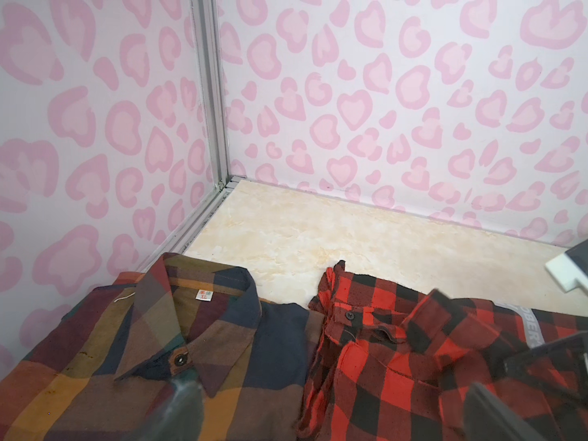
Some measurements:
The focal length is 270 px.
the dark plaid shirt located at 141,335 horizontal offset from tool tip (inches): left by 8
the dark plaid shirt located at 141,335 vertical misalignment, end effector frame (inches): down by 5
